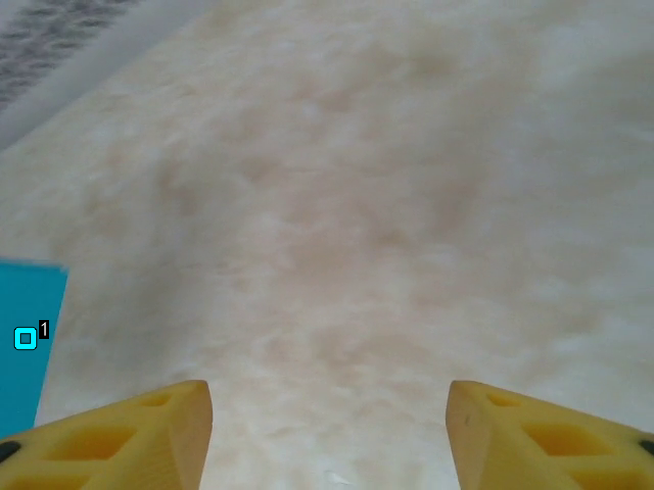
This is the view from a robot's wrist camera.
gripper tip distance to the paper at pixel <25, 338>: 18 centimetres.
